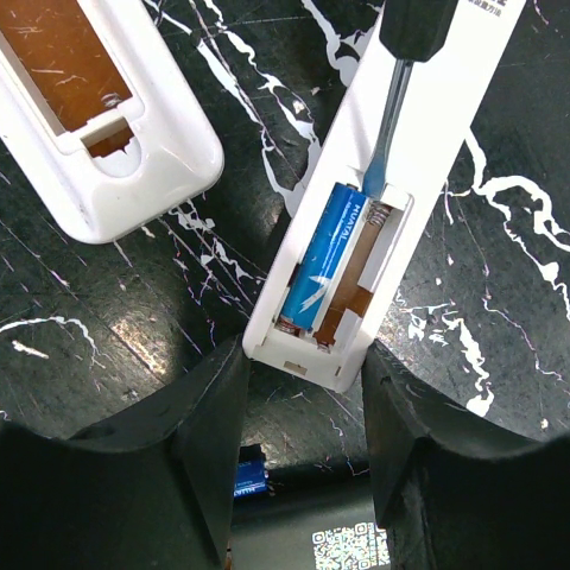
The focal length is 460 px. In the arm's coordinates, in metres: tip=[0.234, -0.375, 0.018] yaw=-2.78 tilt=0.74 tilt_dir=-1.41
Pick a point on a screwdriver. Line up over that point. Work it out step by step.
Screwdriver: at (415, 30)
Going straight down, the gripper lands at: (303, 349)
Offset right in the image ≈ 0.014 m
Offset up in the image ≈ 0.079 m
Image right, in the arm's axes = (cos(yaw), sin(yaw)) = (cos(-2.78), sin(-2.78)) = (-0.935, -0.354)
Image up, in the arm's axes = (-sin(yaw), cos(yaw)) = (0.354, -0.935)
Move = offset right · image right + offset up · image up = 0.014 · (-0.935, -0.354) + 0.079 · (0.354, -0.935) = (0.015, -0.079) m
Target = tip + move = (0.234, -0.375) + (0.015, -0.079) = (0.249, -0.454) m
Distance to move = √(0.015² + (-0.079)²) = 0.080 m
Lined up before the move (within 0.02 m)? 0.080 ≥ 0.02, so no
